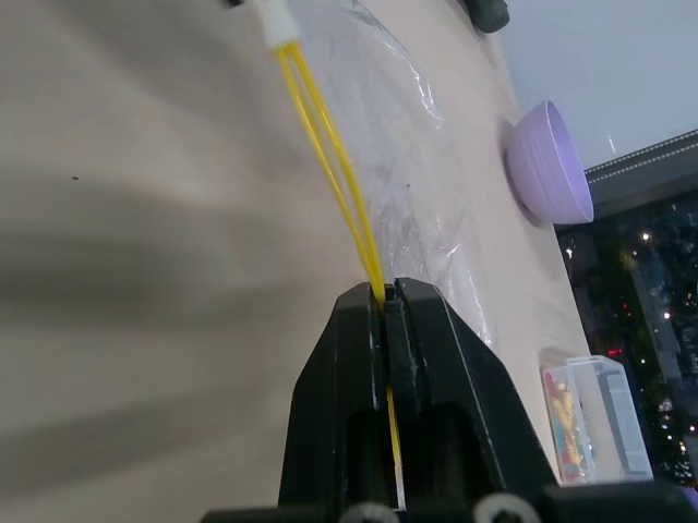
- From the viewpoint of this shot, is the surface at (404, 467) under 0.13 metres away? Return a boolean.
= True
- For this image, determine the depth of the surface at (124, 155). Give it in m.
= 0.115
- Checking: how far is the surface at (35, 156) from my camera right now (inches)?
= 3.9
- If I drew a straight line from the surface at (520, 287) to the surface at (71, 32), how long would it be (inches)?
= 13.5
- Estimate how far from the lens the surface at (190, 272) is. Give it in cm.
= 12.0
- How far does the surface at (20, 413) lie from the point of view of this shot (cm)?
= 8.4
